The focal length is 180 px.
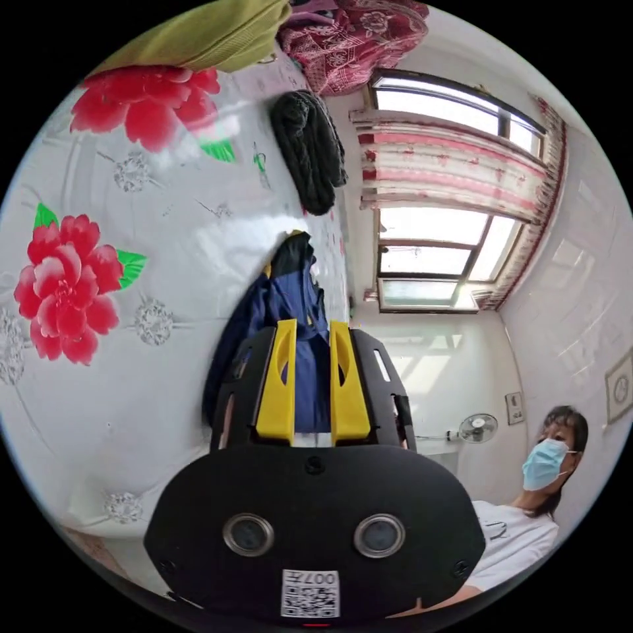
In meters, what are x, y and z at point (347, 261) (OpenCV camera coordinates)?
(0.389, -0.810, 2.373)

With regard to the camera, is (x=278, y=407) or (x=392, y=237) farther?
(x=392, y=237)

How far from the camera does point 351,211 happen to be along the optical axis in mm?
1803

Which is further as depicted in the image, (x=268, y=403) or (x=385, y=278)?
(x=385, y=278)

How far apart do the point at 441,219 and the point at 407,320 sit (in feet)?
5.04

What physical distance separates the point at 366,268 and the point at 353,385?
255.0cm

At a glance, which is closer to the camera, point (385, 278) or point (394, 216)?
point (394, 216)

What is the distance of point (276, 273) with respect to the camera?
0.34 metres

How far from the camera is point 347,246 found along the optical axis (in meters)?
2.19

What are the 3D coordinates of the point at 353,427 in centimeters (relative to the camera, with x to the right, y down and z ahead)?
(1.3, 4.0, 6.2)

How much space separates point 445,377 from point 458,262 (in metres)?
1.72

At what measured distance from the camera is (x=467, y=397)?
6.278ft

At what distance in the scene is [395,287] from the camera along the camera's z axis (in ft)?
9.18

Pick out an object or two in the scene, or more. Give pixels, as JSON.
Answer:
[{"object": "red patterned cloth", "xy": [356, 33]}, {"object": "olive-green garment", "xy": [204, 36]}]

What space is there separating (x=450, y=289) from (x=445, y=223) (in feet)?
3.88

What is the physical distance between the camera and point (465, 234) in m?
1.84

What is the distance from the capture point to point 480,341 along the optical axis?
2.19 m

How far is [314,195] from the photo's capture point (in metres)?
0.50
